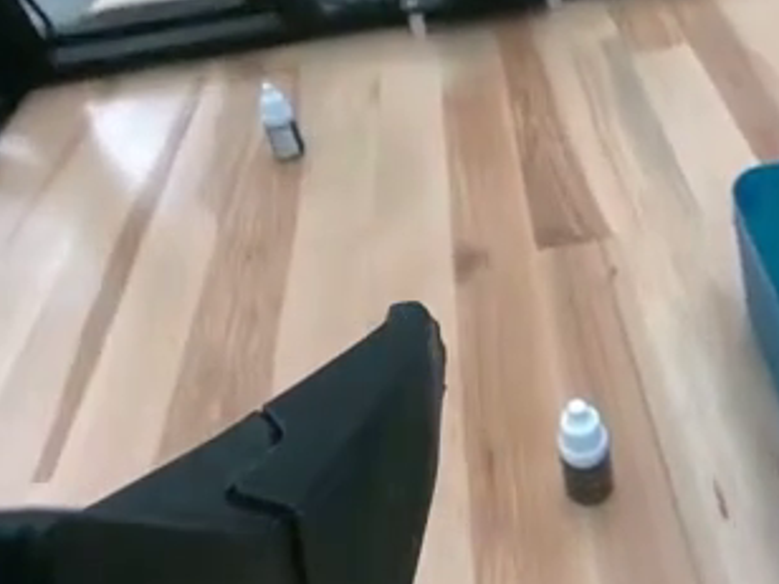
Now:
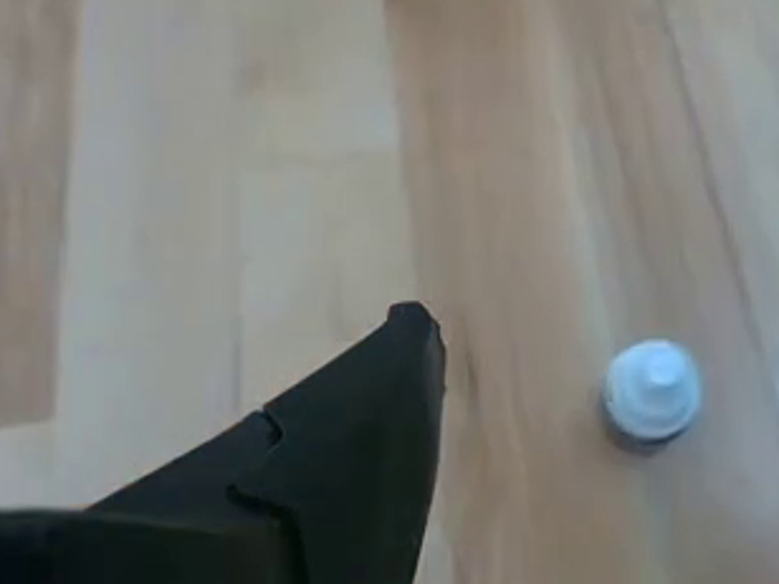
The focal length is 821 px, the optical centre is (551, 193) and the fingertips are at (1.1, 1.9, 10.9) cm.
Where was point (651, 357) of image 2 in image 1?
[579, 412]
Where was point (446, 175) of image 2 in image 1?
[484, 367]
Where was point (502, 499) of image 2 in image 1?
[504, 527]
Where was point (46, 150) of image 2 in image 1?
[261, 360]
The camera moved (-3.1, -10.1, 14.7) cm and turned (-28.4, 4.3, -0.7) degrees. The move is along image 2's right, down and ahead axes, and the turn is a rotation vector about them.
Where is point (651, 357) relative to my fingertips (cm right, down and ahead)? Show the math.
In image 1: (579, 412)
Lens distortion: small
Without the rotation = (579, 412) rotated by (28.4, -4.3, 0.7) degrees = (516, -4)
Parallax in y = -4 - 357 = -361 px
Pixels from centre = -4 - 193 = -197 px
Depth = (focal length × move down - pixels from centre × move ahead) / parallax = (821 × (-10.1) - (-197) × 14.7) / (-361) = (-8292.1 - (-2895.9)) / (-361) = -5396.2 / (-361) = 14.9 cm
Right of the camera = (x - centre x) × depth / focal length = (651 - 551) × 14.9 / 821 = 1.8 cm
Down from the camera = (y - centre y) × depth / focal length = (357 - 193) × 14.9 / 821 = 3.0 cm
From the fingertips = (right, down, depth) - fingertips = (1.8, 3.0, 14.9) - (1.1, 1.9, 10.9) = (0.7, 1.1, 4.0) cm
Is that point where the fingertips would close? no
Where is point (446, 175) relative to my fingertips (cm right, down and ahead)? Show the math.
In image 1: (484, 367)
Lens distortion: small
Without the rotation = (484, 367) rotated by (28.4, -4.3, 0.7) degrees = (419, -51)
Parallax in y = -51 - 175 = -226 px
Pixels from centre = -51 - 193 = -244 px
Depth = (focal length × move down - pixels from centre × move ahead) / parallax = (821 × (-10.1) - (-244) × 14.7) / (-226) = (-8292.1 - (-3586.8)) / (-226) = -4705.3 / (-226) = 20.8 cm
Right of the camera = (x - centre x) × depth / focal length = (446 - 551) × 20.8 / 821 = -2.7 cm
Down from the camera = (y - centre y) × depth / focal length = (175 - 193) × 20.8 / 821 = -0.5 cm
From the fingertips = (right, down, depth) - fingertips = (-2.7, -0.5, 20.8) - (1.1, 1.9, 10.9) = (-3.8, -2.4, 9.9) cm
Is that point where the fingertips would close? no
